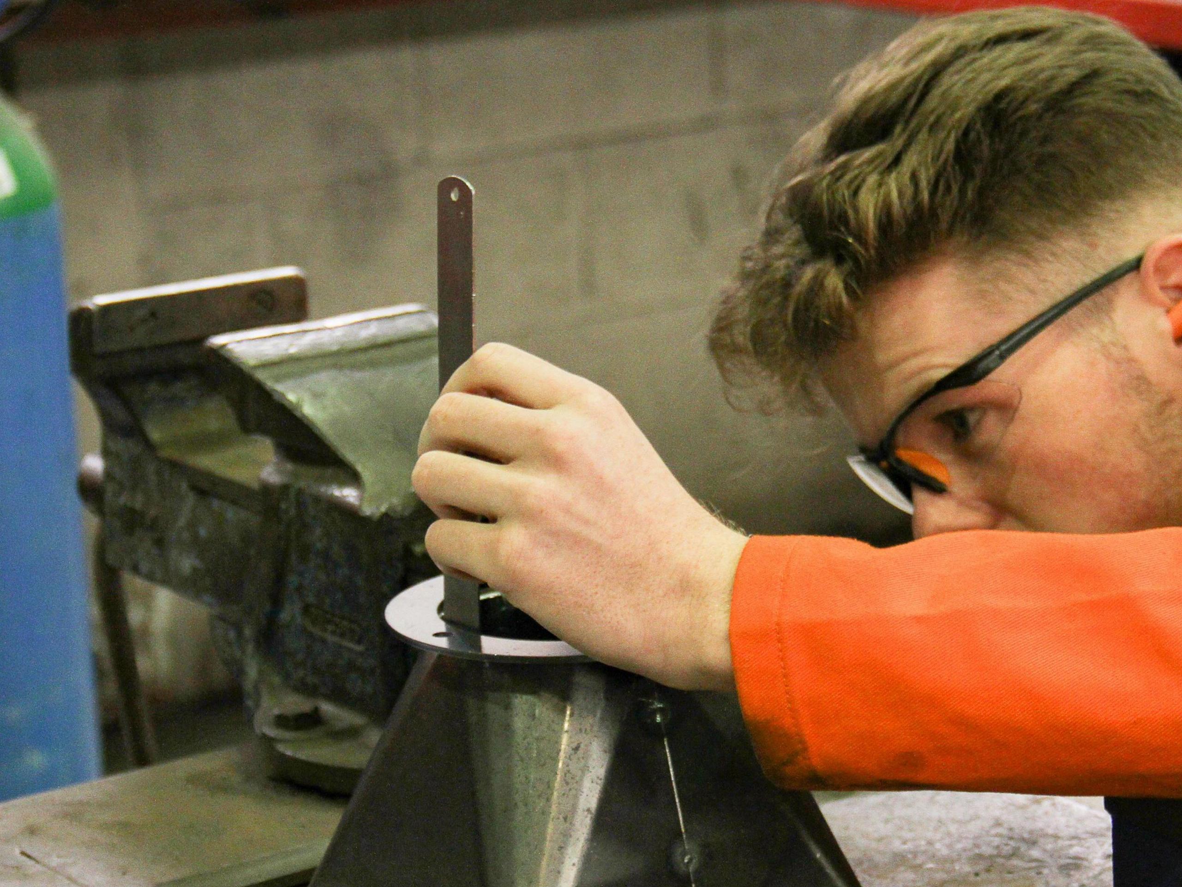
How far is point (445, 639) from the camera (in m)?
1.681
